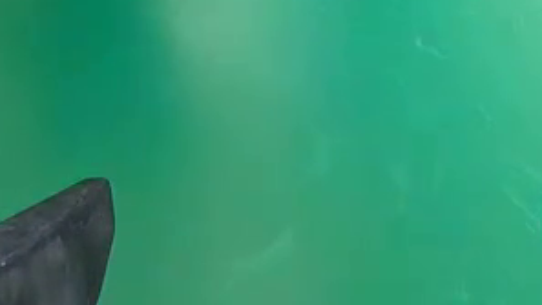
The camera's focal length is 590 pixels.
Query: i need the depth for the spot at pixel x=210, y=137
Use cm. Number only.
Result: 25.5
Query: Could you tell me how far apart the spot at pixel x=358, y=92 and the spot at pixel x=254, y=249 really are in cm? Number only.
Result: 8.5
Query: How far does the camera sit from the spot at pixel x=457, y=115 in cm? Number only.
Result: 25.6
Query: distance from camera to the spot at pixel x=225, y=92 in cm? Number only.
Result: 26.7
